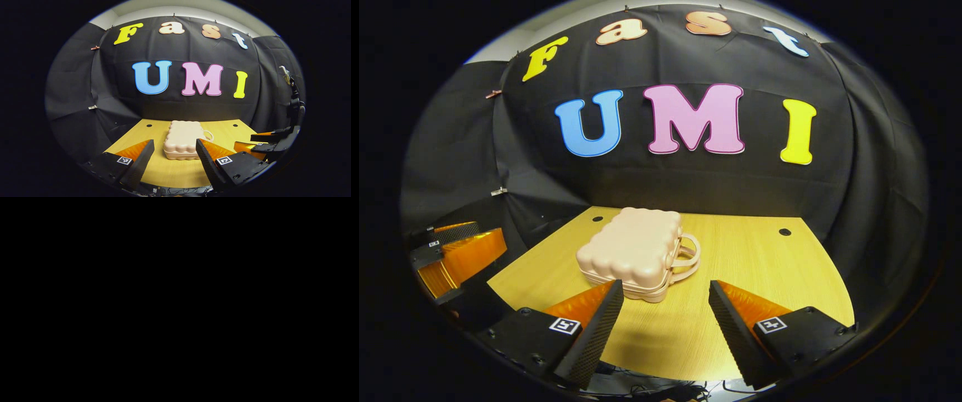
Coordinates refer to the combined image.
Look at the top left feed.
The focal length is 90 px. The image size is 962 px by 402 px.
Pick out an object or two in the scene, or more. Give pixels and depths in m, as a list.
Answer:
- bench (224,131): 0.630 m
- suitcase (182,138): 0.410 m

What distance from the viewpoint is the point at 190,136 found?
42.8 centimetres

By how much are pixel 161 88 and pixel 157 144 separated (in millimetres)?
477

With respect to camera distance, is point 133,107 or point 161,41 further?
point 133,107

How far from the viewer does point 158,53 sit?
59.2cm

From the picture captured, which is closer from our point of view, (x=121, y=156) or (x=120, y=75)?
(x=121, y=156)

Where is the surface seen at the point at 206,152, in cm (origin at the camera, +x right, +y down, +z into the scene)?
(4.4, 8.4, 9.7)

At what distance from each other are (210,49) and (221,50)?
111 mm

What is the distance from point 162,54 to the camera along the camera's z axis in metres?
0.594

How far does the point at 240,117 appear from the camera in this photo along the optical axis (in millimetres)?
754

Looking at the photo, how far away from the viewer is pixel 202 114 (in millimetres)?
764

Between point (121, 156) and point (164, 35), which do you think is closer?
point (121, 156)

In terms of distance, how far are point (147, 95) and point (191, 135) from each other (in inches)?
19.76

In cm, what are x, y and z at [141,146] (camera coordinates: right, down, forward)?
(-5.4, 8.7, 11.7)

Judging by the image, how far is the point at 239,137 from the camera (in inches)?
20.15

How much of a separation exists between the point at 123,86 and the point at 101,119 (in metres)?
0.423

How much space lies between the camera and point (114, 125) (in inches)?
27.31

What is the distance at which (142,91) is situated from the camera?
0.697 m
